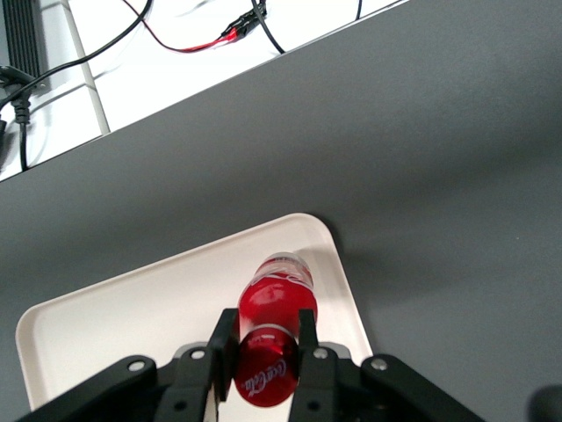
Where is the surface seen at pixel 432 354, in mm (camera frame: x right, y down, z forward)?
(139, 136, 318)

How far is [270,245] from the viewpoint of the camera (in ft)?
1.146

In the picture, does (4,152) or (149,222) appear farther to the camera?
(4,152)

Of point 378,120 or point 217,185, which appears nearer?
point 378,120

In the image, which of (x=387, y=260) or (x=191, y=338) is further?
(x=191, y=338)

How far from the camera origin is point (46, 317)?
38.8 cm

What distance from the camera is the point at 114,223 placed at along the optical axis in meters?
0.382

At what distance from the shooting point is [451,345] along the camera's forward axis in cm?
31.6

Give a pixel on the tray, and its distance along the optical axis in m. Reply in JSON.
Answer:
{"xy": [123, 326], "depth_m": 0.371}

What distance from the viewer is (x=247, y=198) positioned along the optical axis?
1.175 ft

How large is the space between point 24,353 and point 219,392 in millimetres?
397

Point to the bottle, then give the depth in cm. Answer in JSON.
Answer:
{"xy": [272, 334], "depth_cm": 13.2}

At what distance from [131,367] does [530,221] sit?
1.144 feet

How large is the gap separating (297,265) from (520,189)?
0.230m

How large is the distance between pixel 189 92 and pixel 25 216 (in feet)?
0.811

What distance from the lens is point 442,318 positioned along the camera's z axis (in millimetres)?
319

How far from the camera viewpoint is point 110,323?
374mm

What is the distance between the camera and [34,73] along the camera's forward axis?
15.75 inches

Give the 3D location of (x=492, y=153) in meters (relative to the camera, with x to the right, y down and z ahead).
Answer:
(0.199, -0.056, 0.322)
